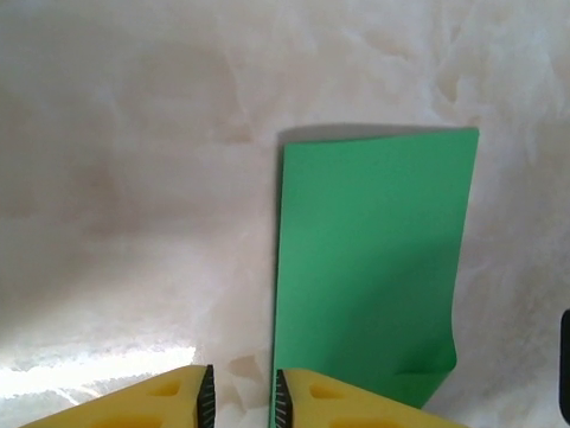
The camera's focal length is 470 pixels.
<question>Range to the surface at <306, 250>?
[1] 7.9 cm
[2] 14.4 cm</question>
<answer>[2] 14.4 cm</answer>
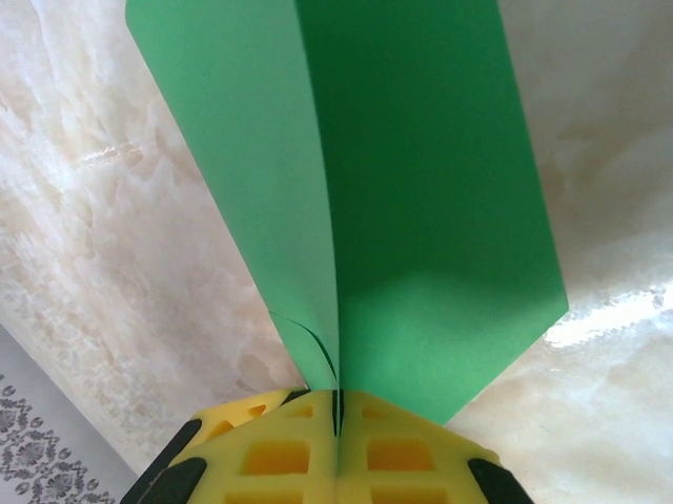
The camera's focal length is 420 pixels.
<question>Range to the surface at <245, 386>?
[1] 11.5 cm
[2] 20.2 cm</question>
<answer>[2] 20.2 cm</answer>
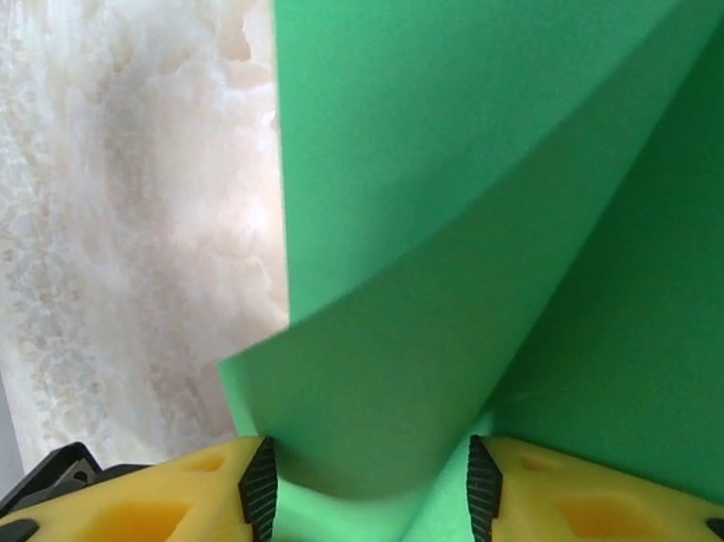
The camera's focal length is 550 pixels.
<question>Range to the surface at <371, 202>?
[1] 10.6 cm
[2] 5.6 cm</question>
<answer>[1] 10.6 cm</answer>
